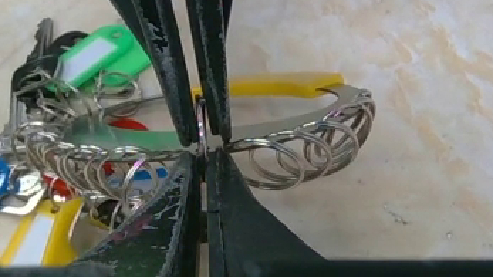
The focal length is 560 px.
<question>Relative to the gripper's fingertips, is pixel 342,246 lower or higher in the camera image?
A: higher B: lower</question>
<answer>B</answer>
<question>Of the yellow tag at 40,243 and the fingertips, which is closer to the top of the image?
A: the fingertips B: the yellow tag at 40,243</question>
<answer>A</answer>
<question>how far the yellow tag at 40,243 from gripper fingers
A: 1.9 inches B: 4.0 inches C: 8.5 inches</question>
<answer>B</answer>
